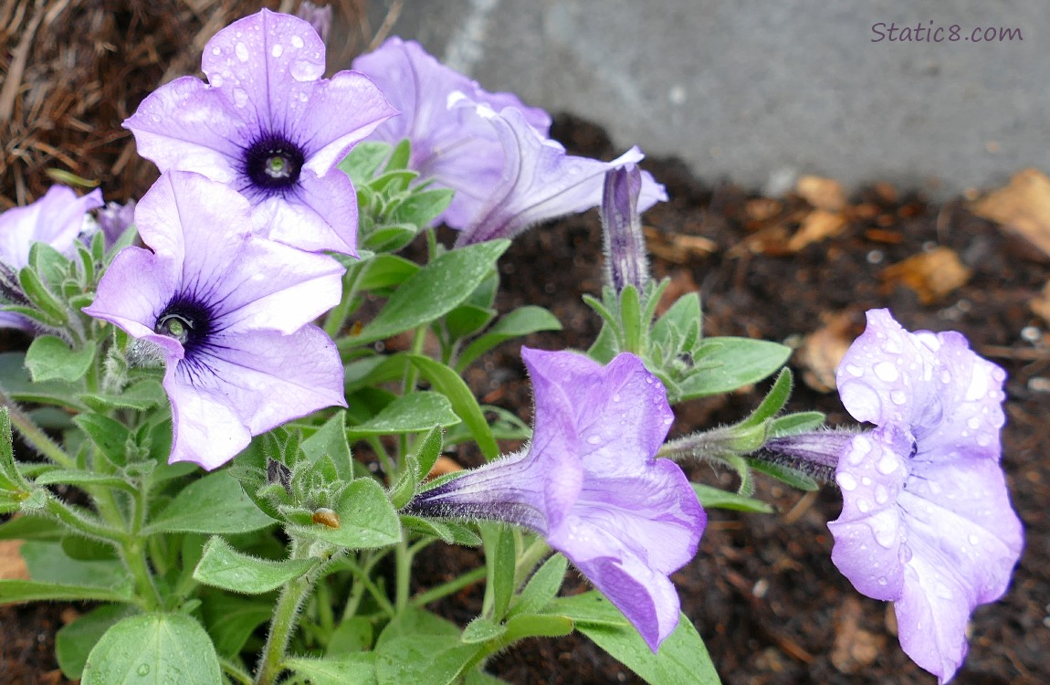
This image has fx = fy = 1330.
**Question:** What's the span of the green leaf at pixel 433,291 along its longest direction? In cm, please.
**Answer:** Around 3.8 centimeters, longest side.

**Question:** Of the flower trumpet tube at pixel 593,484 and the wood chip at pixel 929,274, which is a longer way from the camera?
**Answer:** The wood chip lies farther out.

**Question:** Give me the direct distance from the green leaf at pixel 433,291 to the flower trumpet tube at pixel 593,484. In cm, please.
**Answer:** About 7.2 centimeters.

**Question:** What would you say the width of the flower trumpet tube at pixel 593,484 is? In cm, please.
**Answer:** About 5.1 centimeters across.

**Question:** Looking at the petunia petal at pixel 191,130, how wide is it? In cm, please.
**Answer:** Best guess: 2.0 centimeters.

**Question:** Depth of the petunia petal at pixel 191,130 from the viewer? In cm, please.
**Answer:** Close to 24.2 centimeters.

